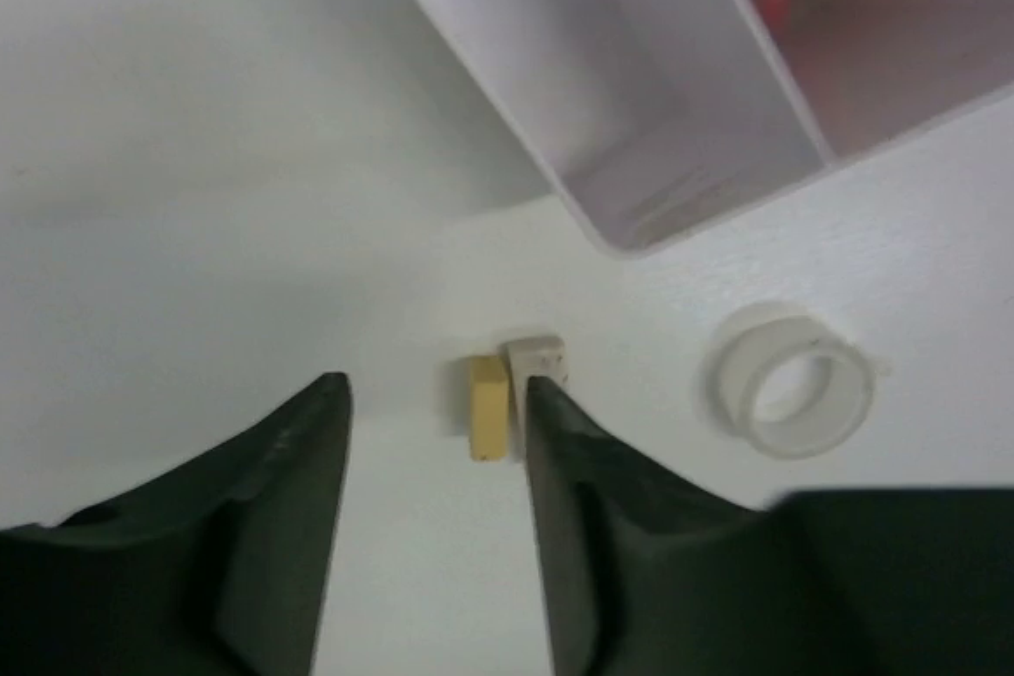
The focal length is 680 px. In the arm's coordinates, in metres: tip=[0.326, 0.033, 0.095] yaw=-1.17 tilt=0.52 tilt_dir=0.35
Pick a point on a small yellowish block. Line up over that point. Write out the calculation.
Small yellowish block: pixel (488, 424)
Where the gripper would land: (436, 262)
Error right in the image ≈ 0.018 m
Error up in the image ≈ -0.055 m
Image right, in the arm's axes = (cos(yaw), sin(yaw)) = (cos(-1.17), sin(-1.17)) = (0.390, -0.921)
Image up, in the arm's axes = (-sin(yaw), cos(yaw)) = (0.921, 0.390)
Move = error right × image right + error up × image up = 0.018 × (0.390, -0.921) + (-0.055) × (0.921, 0.390) = (-0.044, -0.038) m
New position = tip + move = (0.326, 0.033) + (-0.044, -0.038) = (0.282, -0.005) m
Length of the move = √((-0.044)² + (-0.038)²) = 0.058 m
Lined up to begin with (within 0.02 m)? 0.058 ≥ 0.02, so no
